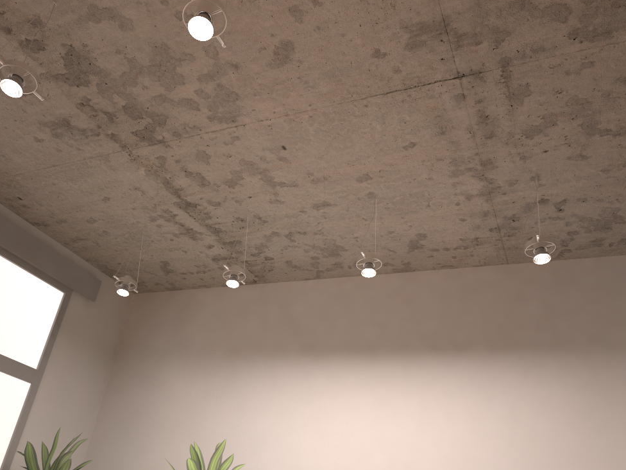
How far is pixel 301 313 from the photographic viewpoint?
3972 mm

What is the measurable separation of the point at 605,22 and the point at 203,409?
323 cm

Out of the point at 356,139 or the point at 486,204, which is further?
the point at 486,204

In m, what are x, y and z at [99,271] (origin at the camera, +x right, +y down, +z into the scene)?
(-1.69, 0.29, 4.46)

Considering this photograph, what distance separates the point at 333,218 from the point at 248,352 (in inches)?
49.5

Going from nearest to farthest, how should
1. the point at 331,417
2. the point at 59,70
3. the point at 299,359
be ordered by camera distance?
the point at 59,70 → the point at 331,417 → the point at 299,359

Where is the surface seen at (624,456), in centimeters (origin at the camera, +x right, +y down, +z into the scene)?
(155, 110, 273)

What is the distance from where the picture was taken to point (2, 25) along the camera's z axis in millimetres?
2455

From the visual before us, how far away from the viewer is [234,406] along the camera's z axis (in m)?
3.79

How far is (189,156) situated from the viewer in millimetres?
3050

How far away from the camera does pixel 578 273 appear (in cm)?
333

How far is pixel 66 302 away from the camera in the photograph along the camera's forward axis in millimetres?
4112

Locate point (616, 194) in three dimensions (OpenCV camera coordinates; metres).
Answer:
(1.50, -0.20, 2.83)

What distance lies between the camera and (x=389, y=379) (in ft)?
11.3

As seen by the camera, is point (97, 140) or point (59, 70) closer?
point (59, 70)

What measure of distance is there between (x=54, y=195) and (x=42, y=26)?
1396mm

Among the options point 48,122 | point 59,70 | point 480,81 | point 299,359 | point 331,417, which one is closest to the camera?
point 480,81

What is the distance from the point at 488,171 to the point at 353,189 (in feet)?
2.30

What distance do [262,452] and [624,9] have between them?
9.77ft

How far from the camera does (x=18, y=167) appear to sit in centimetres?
336

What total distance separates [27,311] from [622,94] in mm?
3673

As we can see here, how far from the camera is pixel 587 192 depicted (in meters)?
2.85
